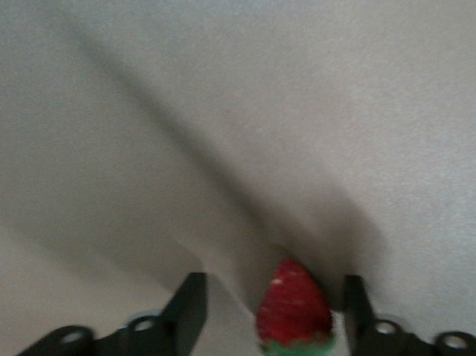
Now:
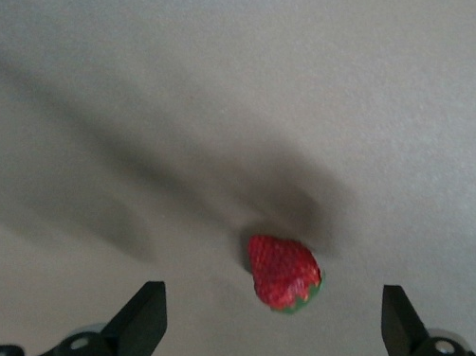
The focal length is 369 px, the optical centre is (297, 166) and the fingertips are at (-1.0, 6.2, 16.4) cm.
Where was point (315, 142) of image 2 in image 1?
[362, 174]
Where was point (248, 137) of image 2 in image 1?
[286, 162]
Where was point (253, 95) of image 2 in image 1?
[297, 114]
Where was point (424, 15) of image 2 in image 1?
out of view
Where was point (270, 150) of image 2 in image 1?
[309, 179]
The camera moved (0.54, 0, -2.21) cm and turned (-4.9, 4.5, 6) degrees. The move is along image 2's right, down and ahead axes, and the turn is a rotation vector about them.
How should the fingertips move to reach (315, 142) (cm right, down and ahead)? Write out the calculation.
Same point in image 1: (362, 174)
Lens distortion: small
Without the rotation = (362, 174) rotated by (4.9, -4.5, -6) degrees = (331, 137)
Parallax in x = 331 - 315 = 16 px
Pixels from centre = 331 - 297 = 34 px
Depth = (focal length · move right - pixels from centre · move ahead) / parallax = (369 · 0.54 - 34 · (-2.21)) / 16 = (199.26 - (-75.14)) / 16 = 274.4 / 16 = 17.1 cm
Right of the camera = (x - centre x) · depth / focal length = (315 - 297) · 17.1 / 369 = 0.8 cm
Down from the camera = (y - centre y) · depth / focal length = (142 - 166) · 17.1 / 369 = -1.1 cm
Offset = (right, down, depth) - fingertips = (0.8, -1.1, 17.1) - (-1.0, 6.2, 16.4) = (1.8, -7.3, 0.7) cm
Would the fingertips close on that exact spot? no
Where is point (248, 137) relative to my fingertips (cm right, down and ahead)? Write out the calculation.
Same point in image 1: (286, 162)
Lens distortion: small
Without the rotation = (286, 162) rotated by (4.9, -4.5, -6) degrees = (255, 133)
Parallax in x = 255 - 248 = 7 px, too small to triangulate
Depth ≈ 16.5 cm
Right of the camera = (x - centre x) · depth / focal length = (248 - 297) · 16.5 / 369 = -2.2 cm
Down from the camera = (y - centre y) · depth / focal length = (137 - 166) · 16.5 / 369 = -1.3 cm
Offset = (right, down, depth) - fingertips = (-2.2, -1.3, 16.5) - (-1.0, 6.2, 16.4) = (-1.2, -7.5, 0.1) cm
Would the fingertips close on that exact spot? no
